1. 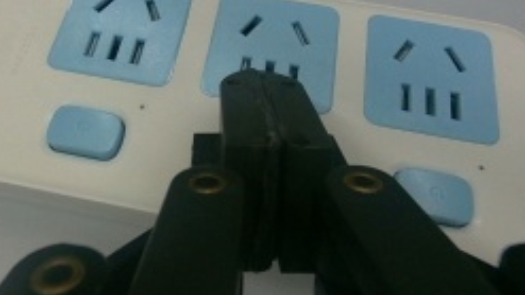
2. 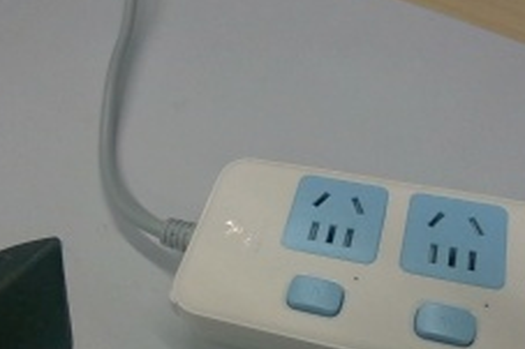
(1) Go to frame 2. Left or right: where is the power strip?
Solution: right
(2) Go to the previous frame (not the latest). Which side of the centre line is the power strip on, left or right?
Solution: left
